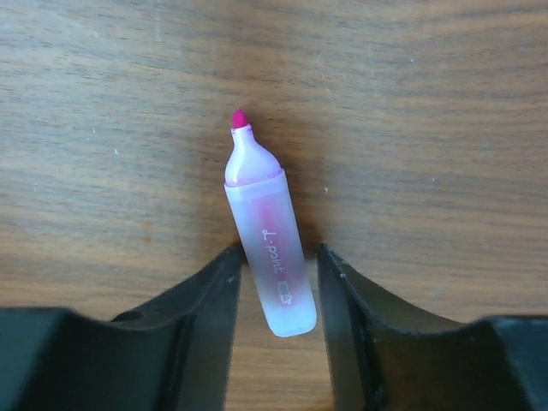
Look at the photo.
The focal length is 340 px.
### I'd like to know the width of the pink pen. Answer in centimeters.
2.3 cm

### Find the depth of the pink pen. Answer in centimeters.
12.5 cm

